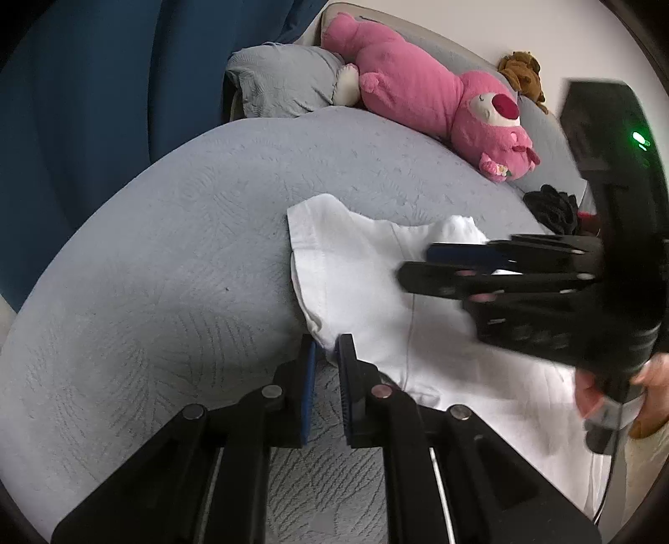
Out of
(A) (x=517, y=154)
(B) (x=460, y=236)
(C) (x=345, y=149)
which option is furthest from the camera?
(A) (x=517, y=154)

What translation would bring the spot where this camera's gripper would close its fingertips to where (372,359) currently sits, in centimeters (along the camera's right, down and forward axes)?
(2.5, 1.3, 1.7)

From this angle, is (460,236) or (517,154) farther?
(517,154)

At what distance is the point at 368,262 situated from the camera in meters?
0.195

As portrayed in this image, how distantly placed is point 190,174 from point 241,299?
0.574 ft

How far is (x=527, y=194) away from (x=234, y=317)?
3.232 feet

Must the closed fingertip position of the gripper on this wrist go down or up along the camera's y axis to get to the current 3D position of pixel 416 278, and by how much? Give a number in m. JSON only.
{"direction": "up", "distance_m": 0.035}

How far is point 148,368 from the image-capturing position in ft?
0.363

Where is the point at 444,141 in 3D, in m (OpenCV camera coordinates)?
(0.361, -0.435, 0.677)

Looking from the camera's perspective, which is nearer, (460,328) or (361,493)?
(361,493)

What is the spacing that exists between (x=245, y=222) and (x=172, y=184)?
0.104 meters

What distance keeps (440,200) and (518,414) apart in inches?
11.68

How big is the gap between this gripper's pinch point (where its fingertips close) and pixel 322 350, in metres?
0.017

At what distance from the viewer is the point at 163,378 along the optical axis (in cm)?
11.1

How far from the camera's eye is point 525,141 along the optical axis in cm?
48.9

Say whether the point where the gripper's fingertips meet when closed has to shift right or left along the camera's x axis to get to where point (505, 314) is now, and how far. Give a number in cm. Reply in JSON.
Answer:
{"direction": "right", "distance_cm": 9.1}

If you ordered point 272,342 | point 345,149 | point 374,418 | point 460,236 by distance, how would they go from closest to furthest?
point 374,418, point 272,342, point 460,236, point 345,149

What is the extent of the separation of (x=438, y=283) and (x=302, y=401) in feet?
0.394

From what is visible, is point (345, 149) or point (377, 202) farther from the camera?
point (345, 149)

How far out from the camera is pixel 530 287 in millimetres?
110

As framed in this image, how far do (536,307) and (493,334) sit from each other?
0.094 ft

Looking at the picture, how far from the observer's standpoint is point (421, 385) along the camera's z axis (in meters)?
0.142

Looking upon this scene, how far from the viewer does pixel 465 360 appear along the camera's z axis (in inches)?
6.26

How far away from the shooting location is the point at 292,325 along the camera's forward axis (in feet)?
0.505

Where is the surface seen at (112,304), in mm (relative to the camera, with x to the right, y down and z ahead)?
(-142, 16, 125)

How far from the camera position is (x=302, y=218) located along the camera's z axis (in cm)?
21.0

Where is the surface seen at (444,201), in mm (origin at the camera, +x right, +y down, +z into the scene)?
(169, -115, 346)
